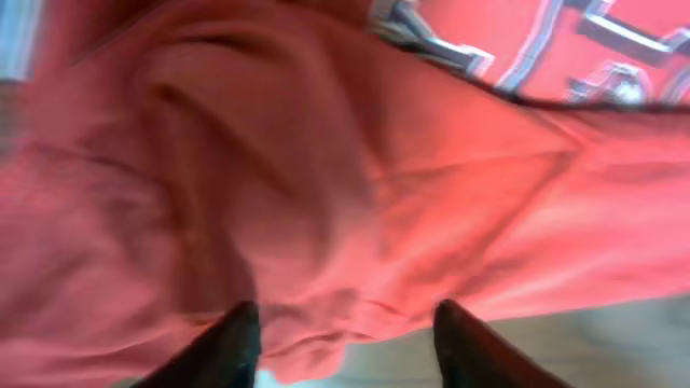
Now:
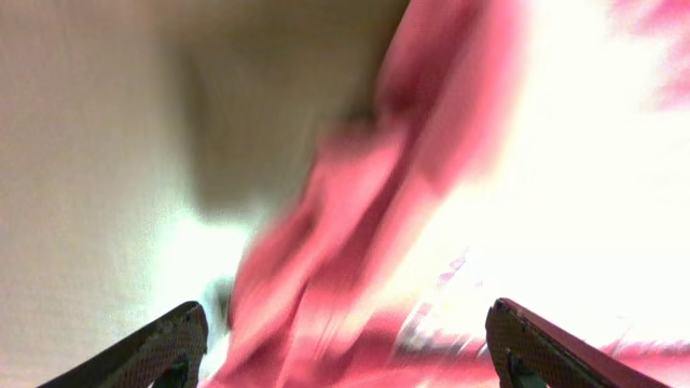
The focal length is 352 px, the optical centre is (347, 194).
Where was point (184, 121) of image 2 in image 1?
out of view
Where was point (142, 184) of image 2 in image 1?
out of view
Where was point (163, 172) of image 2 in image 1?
out of view
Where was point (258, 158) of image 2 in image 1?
out of view
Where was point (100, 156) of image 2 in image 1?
out of view
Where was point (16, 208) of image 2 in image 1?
out of view
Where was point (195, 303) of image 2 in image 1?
on the gripper
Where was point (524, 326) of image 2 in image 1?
on the gripper
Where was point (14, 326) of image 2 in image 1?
out of view
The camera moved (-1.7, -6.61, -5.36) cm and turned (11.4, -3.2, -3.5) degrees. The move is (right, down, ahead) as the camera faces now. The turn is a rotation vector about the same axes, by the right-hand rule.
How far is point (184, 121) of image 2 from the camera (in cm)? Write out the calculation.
In image 1: out of view, so can't triangulate
Depth by eye ≈ 14.6 cm
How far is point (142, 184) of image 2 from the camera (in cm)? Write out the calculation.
In image 1: out of view, so can't triangulate
Depth by eye ≈ 14.7 cm
